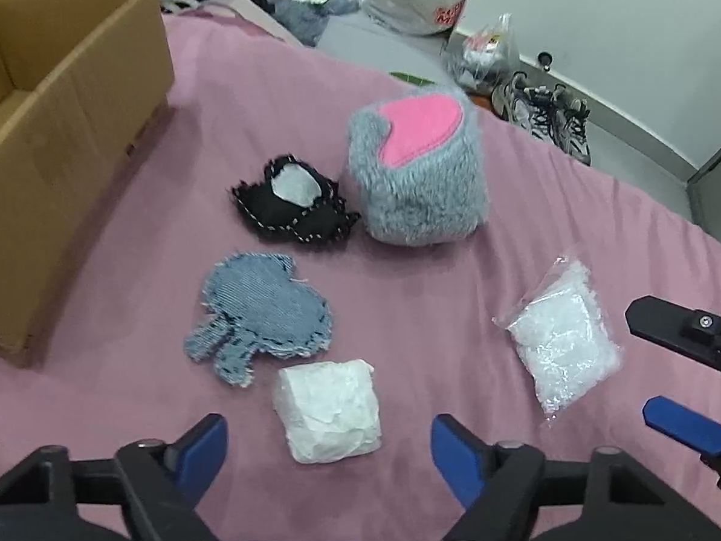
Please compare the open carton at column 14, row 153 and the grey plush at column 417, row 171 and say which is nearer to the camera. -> the open carton
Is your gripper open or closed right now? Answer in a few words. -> It is open.
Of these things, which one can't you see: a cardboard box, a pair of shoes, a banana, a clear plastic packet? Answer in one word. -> Banana
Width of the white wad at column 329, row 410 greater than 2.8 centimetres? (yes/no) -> yes
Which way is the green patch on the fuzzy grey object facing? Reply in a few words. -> The patch is pink, facing up.
